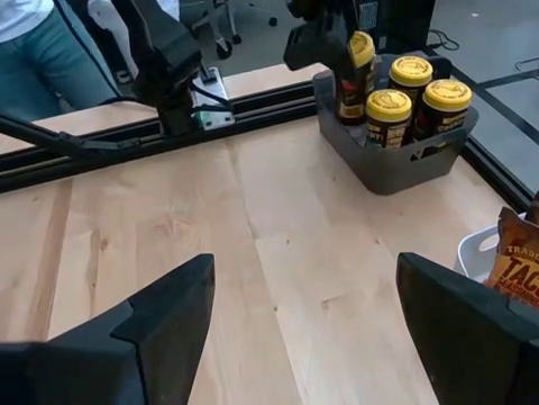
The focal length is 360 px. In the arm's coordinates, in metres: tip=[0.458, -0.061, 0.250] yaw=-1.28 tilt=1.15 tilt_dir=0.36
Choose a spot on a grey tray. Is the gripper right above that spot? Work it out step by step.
Grey tray: at (395, 169)
Going straight down, the gripper lands: below the picture
Offset right in the picture ≈ 0.105 m
Offset up in the picture ≈ 0.264 m
Picture right, in the arm's axes = (cos(yaw), sin(yaw)) = (cos(-1.28), sin(-1.28)) = (0.287, -0.958)
Picture up, in the arm's axes = (-sin(yaw), cos(yaw)) = (0.958, 0.287)
Move = offset right * picture right + offset up * picture up = 0.105 * (0.287, -0.958) + 0.264 * (0.958, 0.287) = (0.283, -0.025) m
New position = tip + move = (0.458, -0.061) + (0.283, -0.025) = (0.741, -0.086) m
Distance to move = sqrt(0.283^2 + (-0.025)^2) = 0.284 m
Lined up (within 0.02 m)? 0.284 >= 0.02, so no
